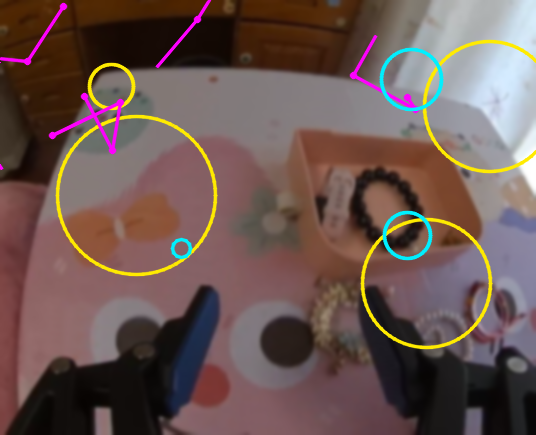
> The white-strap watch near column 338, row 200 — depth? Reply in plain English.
In camera coordinates, the white-strap watch near column 338, row 200 has a depth of 22.3 cm.
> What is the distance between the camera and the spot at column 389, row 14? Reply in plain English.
The camera's distance to the spot at column 389, row 14 comes out to 58.1 cm.
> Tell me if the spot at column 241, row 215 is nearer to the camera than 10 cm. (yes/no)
no
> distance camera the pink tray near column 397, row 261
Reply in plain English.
From the lens, the pink tray near column 397, row 261 is about 22.3 cm away.
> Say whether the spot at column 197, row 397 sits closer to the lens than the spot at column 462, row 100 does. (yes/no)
yes
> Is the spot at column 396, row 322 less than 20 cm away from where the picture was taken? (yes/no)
yes
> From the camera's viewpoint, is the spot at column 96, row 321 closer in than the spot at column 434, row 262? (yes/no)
yes
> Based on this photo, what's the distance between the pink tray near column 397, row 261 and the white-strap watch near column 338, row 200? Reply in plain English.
As the crow flies, the pink tray near column 397, row 261 to the white-strap watch near column 338, row 200 is 6.9 cm.
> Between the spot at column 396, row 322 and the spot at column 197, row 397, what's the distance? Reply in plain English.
distance from the spot at column 396, row 322 to the spot at column 197, row 397 is roughly 17.0 cm
